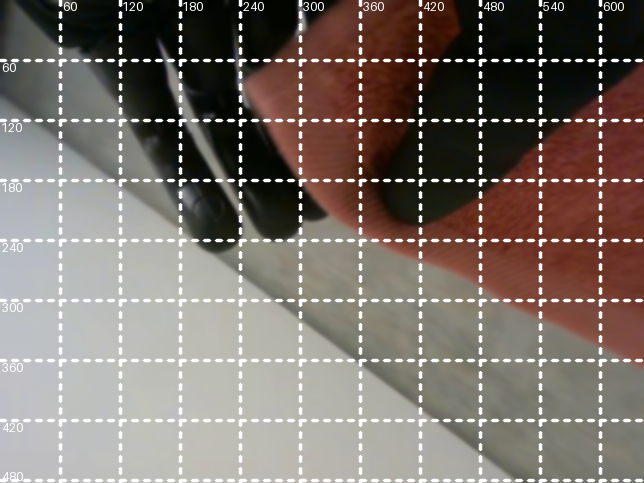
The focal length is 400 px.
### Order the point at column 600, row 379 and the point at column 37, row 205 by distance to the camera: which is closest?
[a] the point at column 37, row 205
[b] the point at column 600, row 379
b

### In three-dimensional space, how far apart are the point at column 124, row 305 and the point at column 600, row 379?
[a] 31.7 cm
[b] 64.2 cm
b

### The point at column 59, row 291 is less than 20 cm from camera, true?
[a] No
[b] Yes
a

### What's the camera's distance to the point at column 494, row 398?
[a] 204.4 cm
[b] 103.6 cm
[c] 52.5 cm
c

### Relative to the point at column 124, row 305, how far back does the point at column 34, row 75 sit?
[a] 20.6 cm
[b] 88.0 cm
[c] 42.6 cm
c

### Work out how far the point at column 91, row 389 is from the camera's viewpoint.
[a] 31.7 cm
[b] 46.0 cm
b

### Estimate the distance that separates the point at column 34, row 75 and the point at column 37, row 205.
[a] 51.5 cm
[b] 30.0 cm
a

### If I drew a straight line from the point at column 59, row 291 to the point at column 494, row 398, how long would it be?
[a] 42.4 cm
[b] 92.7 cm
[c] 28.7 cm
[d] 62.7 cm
d

